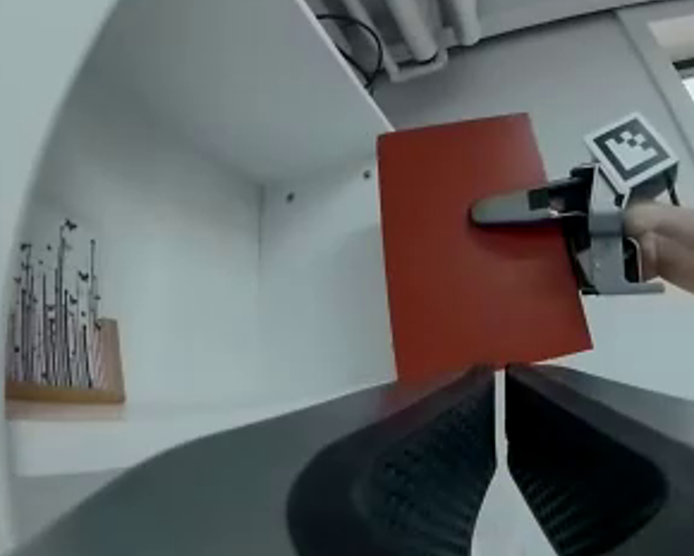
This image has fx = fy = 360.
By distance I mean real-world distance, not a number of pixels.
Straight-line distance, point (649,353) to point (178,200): 105 cm.
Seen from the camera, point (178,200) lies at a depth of 44 cm.
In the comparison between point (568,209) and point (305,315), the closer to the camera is point (568,209).
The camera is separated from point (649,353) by 73 cm.
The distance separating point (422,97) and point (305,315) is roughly 106 cm.
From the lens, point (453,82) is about 118 cm away.
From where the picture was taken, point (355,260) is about 50 cm away.
